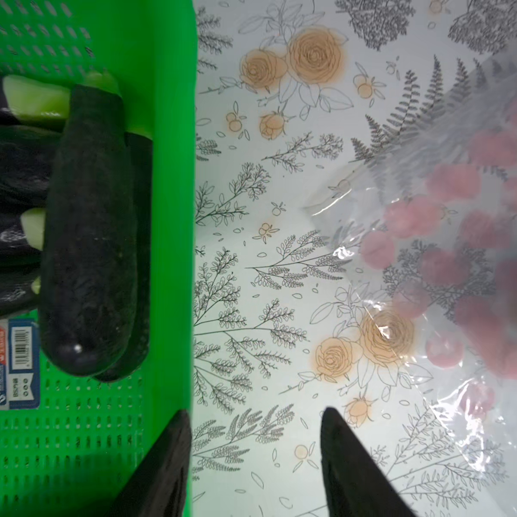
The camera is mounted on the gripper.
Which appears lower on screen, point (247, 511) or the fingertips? Point (247, 511)
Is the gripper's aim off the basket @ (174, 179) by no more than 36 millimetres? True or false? False
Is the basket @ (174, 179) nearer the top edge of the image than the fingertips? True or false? True
